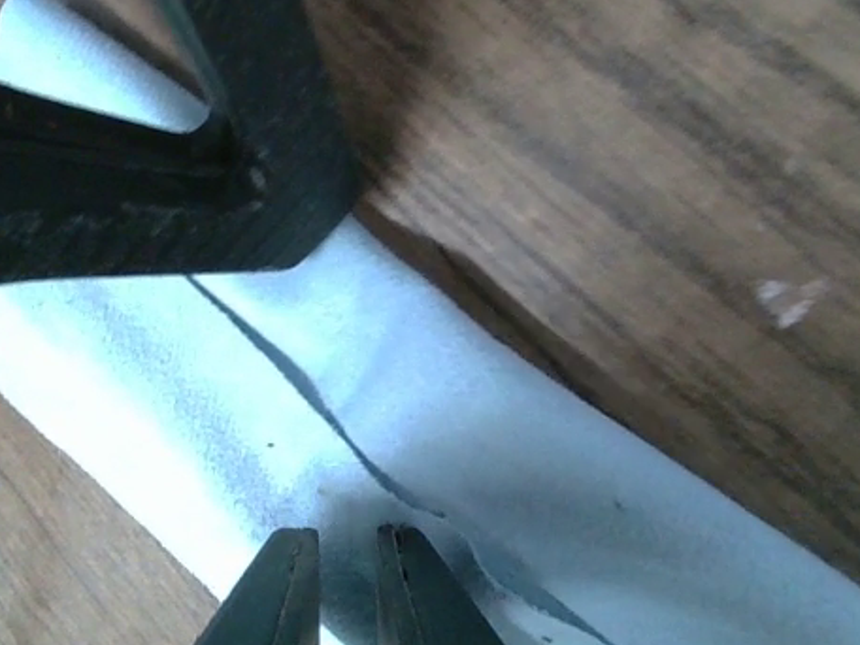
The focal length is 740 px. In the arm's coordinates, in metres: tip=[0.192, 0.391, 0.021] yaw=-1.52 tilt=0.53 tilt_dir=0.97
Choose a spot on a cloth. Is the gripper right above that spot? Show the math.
Cloth: pixel (323, 395)
Going straight down, the gripper lands at: (356, 560)
Offset right in the picture ≈ -0.005 m
Offset up in the picture ≈ 0.023 m
Picture right, in the arm's axes = (cos(yaw), sin(yaw)) = (cos(-1.52), sin(-1.52)) = (0.051, -0.999)
Picture up, in the arm's axes = (-sin(yaw), cos(yaw)) = (0.999, 0.051)
Move = offset right * picture right + offset up * picture up = -0.005 * (0.051, -0.999) + 0.023 * (0.999, 0.051) = (0.023, 0.006) m
New position = tip + move = (0.192, 0.391) + (0.023, 0.006) = (0.215, 0.397) m
Length of the move = sqrt(0.023^2 + 0.006^2) = 0.024 m
Lined up (within 0.02 m)? 0.024 >= 0.02, so no
